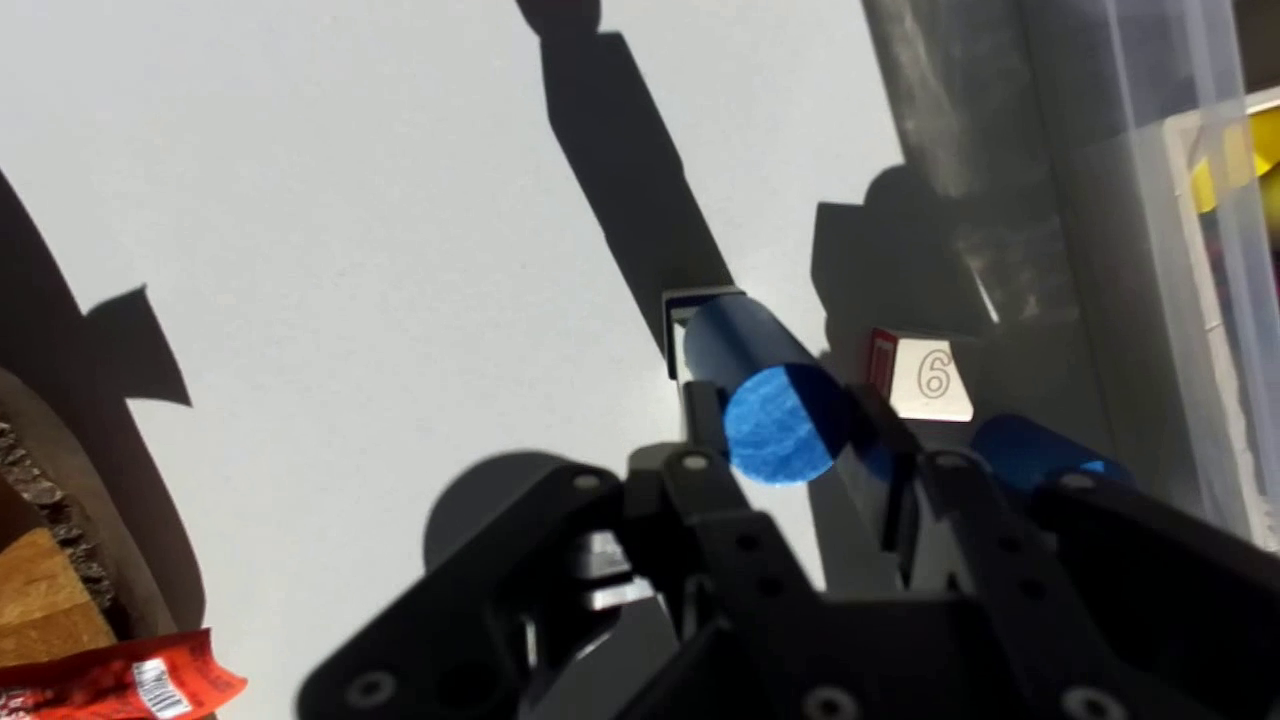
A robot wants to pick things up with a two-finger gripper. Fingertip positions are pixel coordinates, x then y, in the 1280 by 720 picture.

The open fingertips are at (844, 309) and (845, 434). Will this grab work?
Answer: No

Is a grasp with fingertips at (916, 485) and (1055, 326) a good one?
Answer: No

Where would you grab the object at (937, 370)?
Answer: [[909, 304], [909, 430]]

